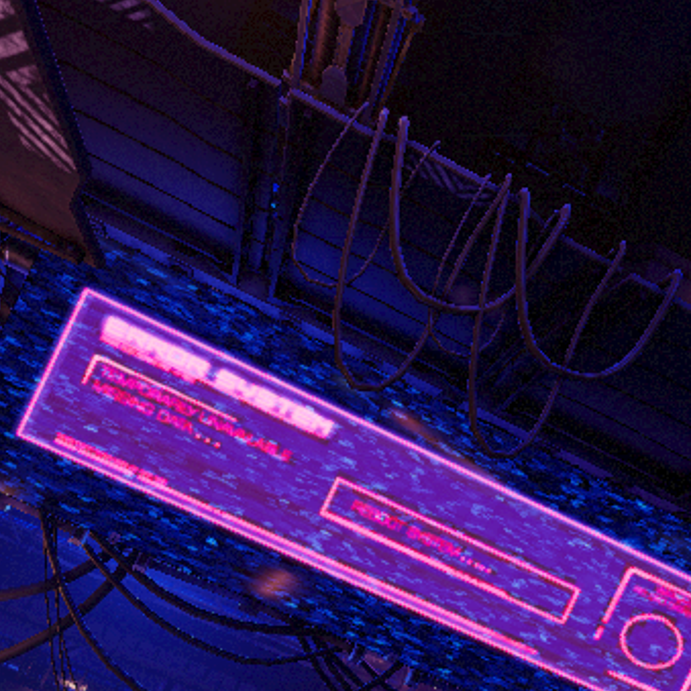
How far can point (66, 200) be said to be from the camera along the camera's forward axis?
4.41 metres

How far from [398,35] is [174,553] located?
13.5 meters

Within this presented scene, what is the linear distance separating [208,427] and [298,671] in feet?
79.9

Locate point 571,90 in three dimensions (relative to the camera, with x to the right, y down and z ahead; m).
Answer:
(24.91, -27.15, 73.24)

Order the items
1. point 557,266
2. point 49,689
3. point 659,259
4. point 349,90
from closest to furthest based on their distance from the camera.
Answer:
1. point 557,266
2. point 349,90
3. point 49,689
4. point 659,259

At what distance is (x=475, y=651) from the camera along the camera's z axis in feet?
34.7

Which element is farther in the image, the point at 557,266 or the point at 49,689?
the point at 49,689

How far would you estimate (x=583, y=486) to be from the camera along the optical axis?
426 inches

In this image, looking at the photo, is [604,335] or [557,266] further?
[604,335]

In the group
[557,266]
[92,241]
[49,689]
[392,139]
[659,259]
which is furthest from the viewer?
[659,259]

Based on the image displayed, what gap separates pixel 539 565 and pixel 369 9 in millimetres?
14108

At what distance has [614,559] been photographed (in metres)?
10.7

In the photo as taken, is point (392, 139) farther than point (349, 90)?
No

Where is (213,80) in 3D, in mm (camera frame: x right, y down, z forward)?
(-1410, -2846, 7825)

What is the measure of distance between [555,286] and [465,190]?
182 cm

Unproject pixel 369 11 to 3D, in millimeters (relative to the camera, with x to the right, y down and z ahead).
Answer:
(725, -8184, 17590)

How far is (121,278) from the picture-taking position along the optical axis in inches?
427

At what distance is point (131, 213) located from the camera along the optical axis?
35.9 feet

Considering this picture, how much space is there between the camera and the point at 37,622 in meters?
29.7

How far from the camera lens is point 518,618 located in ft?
34.9

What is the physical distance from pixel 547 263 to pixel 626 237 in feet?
215

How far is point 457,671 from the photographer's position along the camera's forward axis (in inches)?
415

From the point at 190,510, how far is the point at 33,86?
831cm
